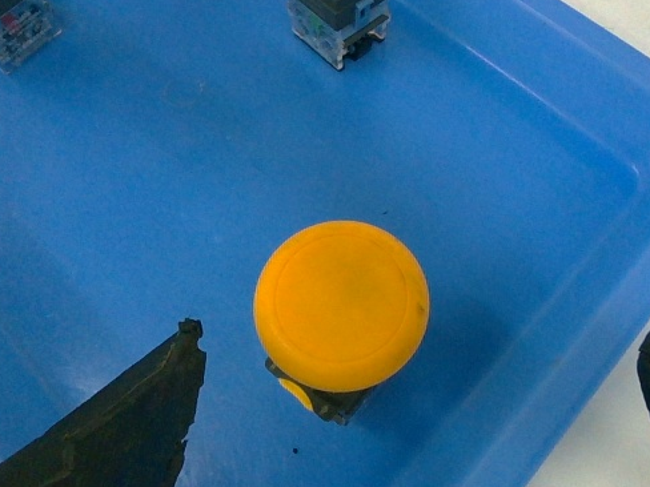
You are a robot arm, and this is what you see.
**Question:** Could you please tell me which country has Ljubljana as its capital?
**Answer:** Slovenia

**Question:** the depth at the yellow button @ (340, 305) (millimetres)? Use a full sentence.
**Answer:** The camera sees the yellow button @ (340, 305) at a depth of 114 mm.

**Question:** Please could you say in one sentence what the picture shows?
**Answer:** The picture shows a close view of a round orange-yellow button-like part on a blue tray, with dark gripper fingers at the sides.

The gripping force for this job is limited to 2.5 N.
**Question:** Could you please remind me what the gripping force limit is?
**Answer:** 2.5 N

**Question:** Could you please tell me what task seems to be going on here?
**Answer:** The gripper seems to be getting ready to pick up a small part from a blue surface.

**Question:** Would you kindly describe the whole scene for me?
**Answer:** A round orange-yellow cap on a small dark base sits on a blue tray-like surface with a raised edge. Parts of other small pieces with clear plastic sections are visible along the top, and dark gripper fingers reach in from the left and right edges. A pale surface shows beyond the blue edge.

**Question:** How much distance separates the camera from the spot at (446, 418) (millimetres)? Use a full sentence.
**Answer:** The distance between the lens and the spot at (446, 418) is 170 mm.

